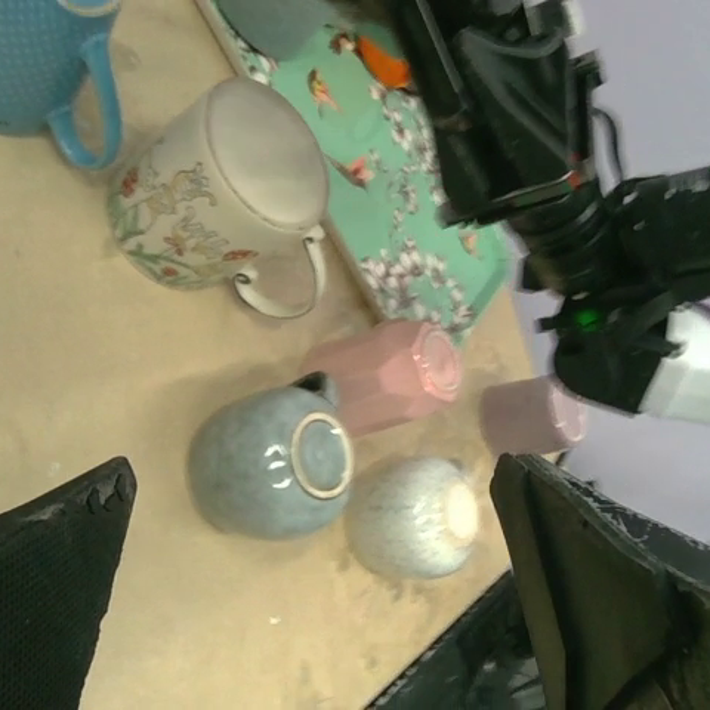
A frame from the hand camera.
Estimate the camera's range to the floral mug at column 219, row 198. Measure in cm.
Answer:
around 36.1 cm
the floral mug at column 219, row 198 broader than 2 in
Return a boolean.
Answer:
true
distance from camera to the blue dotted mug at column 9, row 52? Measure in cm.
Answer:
around 32.5 cm
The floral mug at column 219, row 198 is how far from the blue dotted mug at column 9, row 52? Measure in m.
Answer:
around 0.127 m
